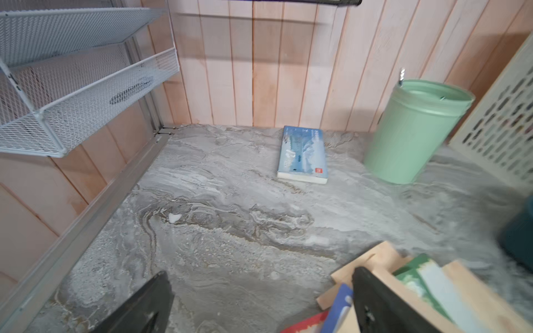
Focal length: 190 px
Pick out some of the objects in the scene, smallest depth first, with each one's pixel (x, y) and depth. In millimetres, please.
wooden block: [325, 300], 221 mm
wooden block: [386, 255], 256 mm
light green bucket: [418, 115], 290 mm
blue book: [302, 156], 407 mm

